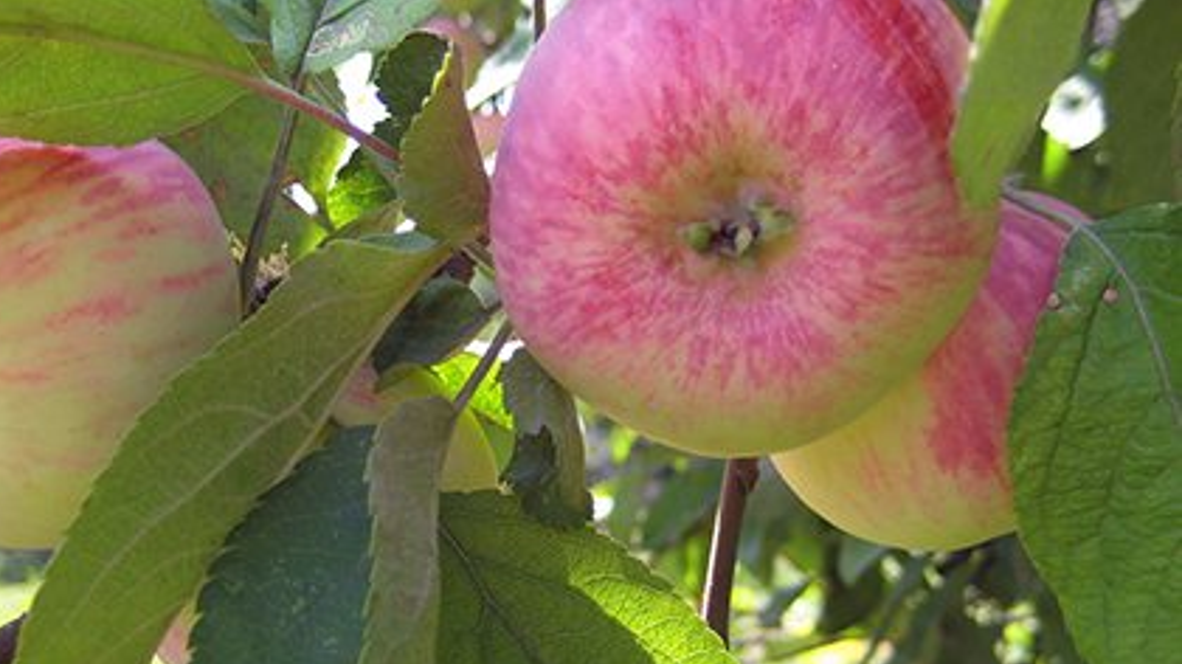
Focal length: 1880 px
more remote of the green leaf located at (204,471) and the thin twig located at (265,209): The thin twig.
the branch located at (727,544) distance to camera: 0.346 meters.
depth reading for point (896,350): 0.247 meters.
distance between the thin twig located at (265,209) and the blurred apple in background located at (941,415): 0.112 meters.
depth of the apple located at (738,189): 0.247 meters.
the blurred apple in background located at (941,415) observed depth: 0.276 meters.
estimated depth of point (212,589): 0.260 meters.
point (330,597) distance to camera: 0.259 meters.
